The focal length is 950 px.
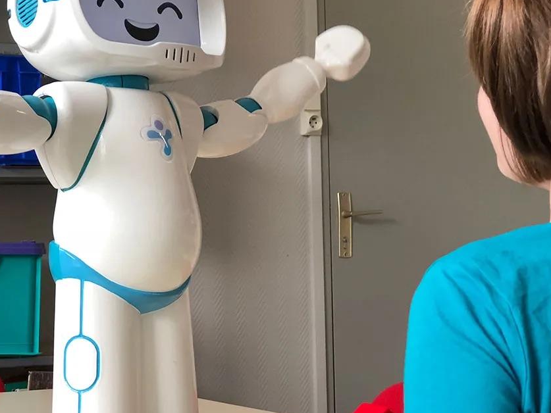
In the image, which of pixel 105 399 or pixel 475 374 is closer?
pixel 475 374

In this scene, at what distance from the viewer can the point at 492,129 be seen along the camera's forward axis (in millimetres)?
593

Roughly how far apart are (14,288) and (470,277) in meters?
1.67

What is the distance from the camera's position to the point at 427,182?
9.13 ft

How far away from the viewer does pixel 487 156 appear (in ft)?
9.39

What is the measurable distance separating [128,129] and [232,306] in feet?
5.82

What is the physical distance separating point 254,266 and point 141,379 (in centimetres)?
176

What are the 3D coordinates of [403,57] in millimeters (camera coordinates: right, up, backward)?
(368, 430, -2756)

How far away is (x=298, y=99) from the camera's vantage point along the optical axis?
43.5 inches

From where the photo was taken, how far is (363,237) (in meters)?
2.72

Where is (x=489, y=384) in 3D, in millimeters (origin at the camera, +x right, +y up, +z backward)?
(105, -87, -468)

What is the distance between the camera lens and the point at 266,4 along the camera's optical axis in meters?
2.69

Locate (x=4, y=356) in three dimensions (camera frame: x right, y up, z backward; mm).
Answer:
(-591, -328, -2064)

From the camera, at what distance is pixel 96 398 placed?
33.5 inches

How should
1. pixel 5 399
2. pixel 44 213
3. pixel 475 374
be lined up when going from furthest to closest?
pixel 44 213
pixel 5 399
pixel 475 374

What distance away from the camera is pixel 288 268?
2.70m

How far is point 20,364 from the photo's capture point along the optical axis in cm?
211

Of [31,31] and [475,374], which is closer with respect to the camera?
[475,374]

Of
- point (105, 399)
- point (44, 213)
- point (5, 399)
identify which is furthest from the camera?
point (44, 213)

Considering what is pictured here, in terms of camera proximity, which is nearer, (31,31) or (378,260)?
(31,31)

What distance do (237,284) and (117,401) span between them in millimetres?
1777

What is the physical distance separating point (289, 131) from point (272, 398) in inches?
29.8

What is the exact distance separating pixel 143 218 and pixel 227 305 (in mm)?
1765
